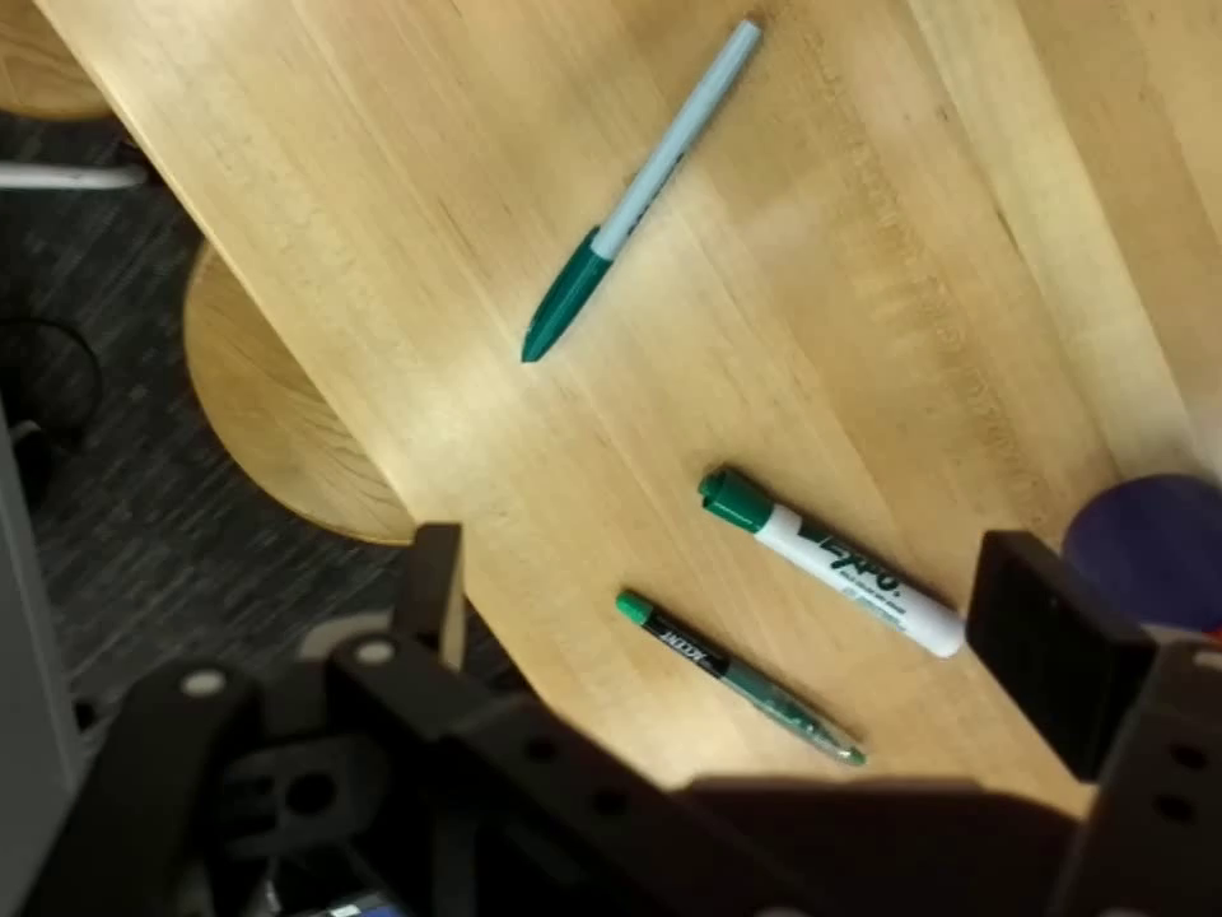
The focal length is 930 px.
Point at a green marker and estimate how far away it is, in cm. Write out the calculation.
Location: (761, 692)
Edge pixels: (618, 596), (865, 762)
Apparent size = √((865 − 618)² + (762 − 596)²) = 298 px
Physical size ≈ 13.7 cm
Distance = focal length × physical size ÷ apparent size = 930 × 13.7 ÷ 298 = 42.8 cm
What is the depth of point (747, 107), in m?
0.316
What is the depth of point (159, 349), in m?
1.602
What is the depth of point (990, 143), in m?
0.307
